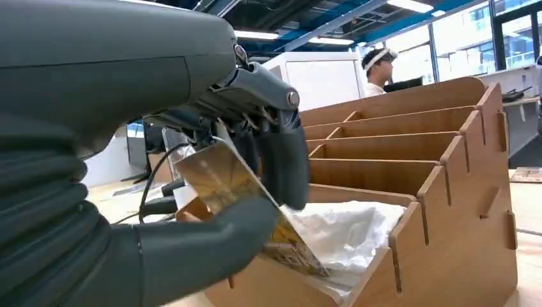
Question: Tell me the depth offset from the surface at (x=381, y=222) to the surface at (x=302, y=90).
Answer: around 0.413 metres

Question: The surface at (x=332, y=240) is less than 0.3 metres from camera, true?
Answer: yes

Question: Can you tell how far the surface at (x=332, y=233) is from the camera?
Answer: around 0.132 metres

